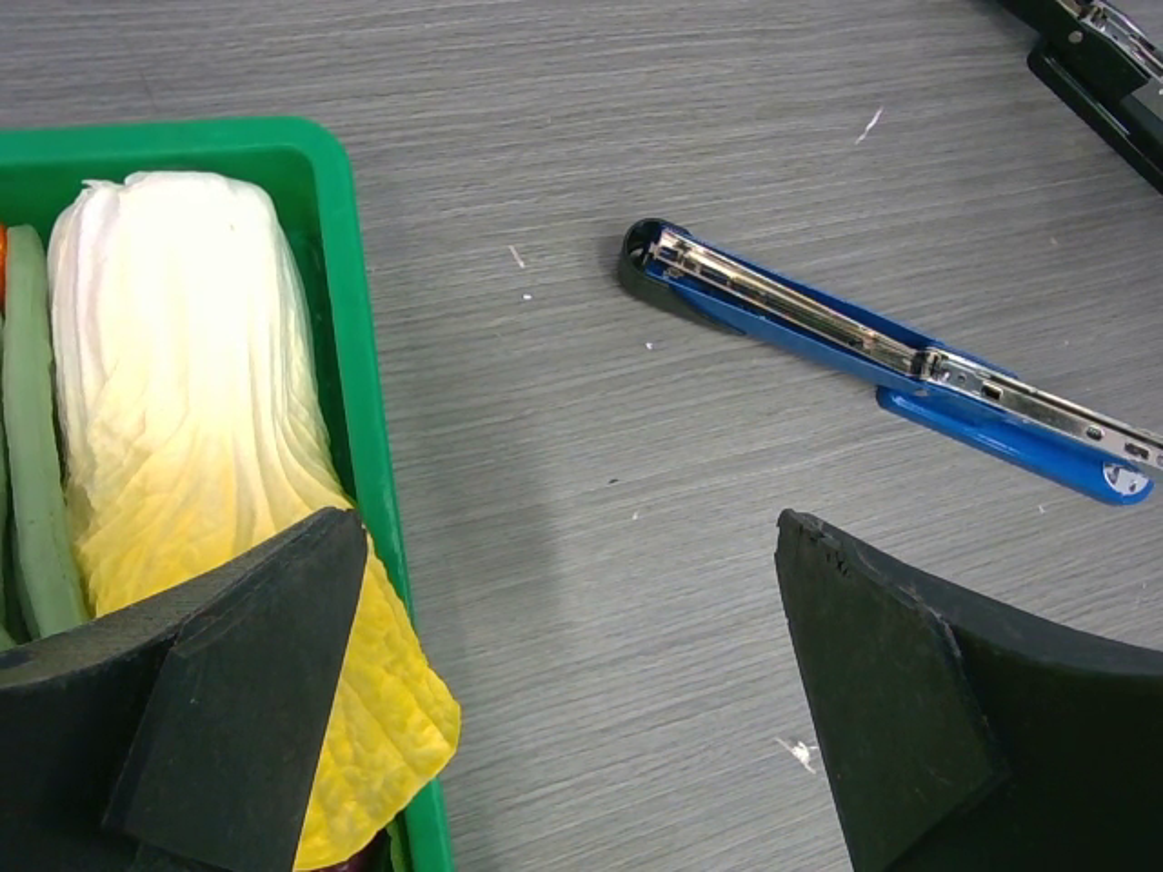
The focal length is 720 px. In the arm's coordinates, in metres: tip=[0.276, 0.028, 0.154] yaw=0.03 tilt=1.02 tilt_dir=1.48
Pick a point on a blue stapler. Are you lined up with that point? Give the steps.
Blue stapler: pixel (931, 382)
Spot straight below the gripper: (505, 530)
Offset right in the image ≈ 0.180 m
Offset up in the image ≈ 0.062 m
Image right, in the arm's axes = (cos(yaw), sin(yaw)) = (cos(0.03), sin(0.03)) = (1.000, 0.030)
Image up, in the arm's axes = (-sin(yaw), cos(yaw)) = (-0.030, 1.000)
Move = offset right × image right + offset up × image up = 0.180 × (1.000, 0.030) + 0.062 × (-0.030, 1.000) = (0.178, 0.067) m
Target = tip + move = (0.276, 0.028) + (0.178, 0.067) = (0.454, 0.095) m
Distance to move = √(0.178² + 0.067²) = 0.190 m
Lined up (within 0.02 m)? 0.190 ≥ 0.02, so no
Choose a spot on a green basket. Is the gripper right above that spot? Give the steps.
Green basket: pixel (288, 155)
Spot straight below the gripper: (505, 530)
Offset right in the image ≈ -0.077 m
Offset up in the image ≈ 0.117 m
Image right, in the arm's axes = (cos(yaw), sin(yaw)) = (cos(0.03), sin(0.03)) = (1.000, 0.030)
Image up, in the arm's axes = (-sin(yaw), cos(yaw)) = (-0.030, 1.000)
Move = offset right × image right + offset up × image up = -0.077 × (1.000, 0.030) + 0.117 × (-0.030, 1.000) = (-0.081, 0.115) m
Target = tip + move = (0.276, 0.028) + (-0.081, 0.115) = (0.195, 0.143) m
Distance to move = √((-0.081)² + 0.115²) = 0.141 m
Lined up (within 0.02 m)? 0.141 ≥ 0.02, so no
